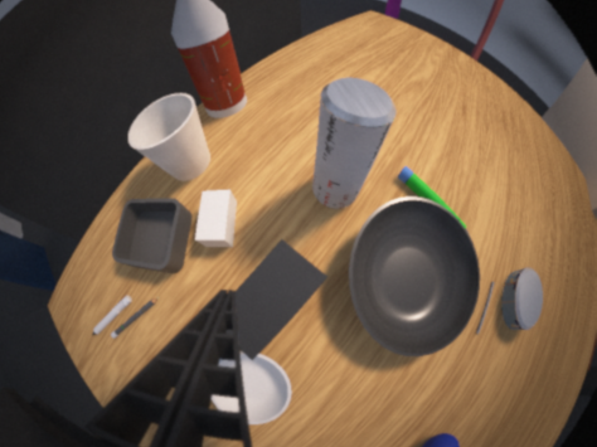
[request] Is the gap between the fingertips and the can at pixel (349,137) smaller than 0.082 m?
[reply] no
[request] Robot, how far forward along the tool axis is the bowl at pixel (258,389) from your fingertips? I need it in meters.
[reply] ~0.011 m
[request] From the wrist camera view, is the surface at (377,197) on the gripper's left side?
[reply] no
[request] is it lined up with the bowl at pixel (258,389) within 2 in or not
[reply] no
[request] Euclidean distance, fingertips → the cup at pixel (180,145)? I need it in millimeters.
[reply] ~161 mm
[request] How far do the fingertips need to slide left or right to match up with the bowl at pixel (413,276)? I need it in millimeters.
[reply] right 177 mm
